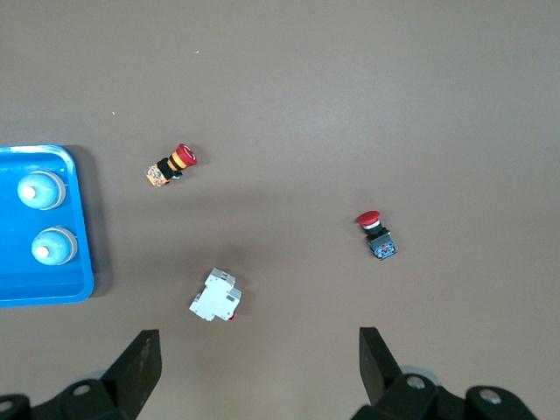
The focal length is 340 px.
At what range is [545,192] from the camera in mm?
570

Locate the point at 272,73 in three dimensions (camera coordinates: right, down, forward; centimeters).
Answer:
(-1.5, -21.8, 53.2)

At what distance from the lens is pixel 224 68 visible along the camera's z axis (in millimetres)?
530

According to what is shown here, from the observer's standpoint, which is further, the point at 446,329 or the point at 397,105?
the point at 446,329

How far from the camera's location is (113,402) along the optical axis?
0.109 meters

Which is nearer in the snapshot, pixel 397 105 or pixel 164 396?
pixel 397 105

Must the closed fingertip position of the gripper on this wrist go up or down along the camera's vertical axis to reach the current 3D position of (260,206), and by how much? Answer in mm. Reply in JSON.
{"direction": "up", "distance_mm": 67}

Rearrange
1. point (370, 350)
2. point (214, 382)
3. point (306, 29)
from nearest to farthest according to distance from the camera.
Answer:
point (370, 350), point (306, 29), point (214, 382)

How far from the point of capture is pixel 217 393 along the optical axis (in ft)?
2.082

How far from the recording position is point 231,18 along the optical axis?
0.518 metres

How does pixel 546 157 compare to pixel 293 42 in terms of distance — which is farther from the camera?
pixel 546 157

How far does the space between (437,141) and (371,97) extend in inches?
5.20

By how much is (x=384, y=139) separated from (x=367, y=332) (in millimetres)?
461

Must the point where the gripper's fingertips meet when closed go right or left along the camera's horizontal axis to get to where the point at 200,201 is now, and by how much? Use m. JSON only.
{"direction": "left", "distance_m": 0.125}

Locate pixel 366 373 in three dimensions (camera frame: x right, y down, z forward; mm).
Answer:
(34, 65, 136)

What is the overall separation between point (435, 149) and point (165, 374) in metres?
0.626

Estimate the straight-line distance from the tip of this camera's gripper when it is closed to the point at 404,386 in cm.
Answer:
7.8

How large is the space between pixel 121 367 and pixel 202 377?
22.79 inches

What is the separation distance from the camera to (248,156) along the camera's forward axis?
1.822 ft

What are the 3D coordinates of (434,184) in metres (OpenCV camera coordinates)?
(0.256, -0.046, 0.566)

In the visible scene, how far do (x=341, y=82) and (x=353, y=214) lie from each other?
0.215m

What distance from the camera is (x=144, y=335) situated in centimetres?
14.1

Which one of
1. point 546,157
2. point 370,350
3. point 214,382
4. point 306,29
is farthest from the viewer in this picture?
point 214,382

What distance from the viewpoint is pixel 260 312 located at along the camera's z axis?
606 millimetres

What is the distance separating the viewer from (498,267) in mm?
593

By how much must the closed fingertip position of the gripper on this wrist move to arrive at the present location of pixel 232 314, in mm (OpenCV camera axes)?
(-73, 113, 404)

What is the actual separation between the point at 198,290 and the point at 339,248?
260mm
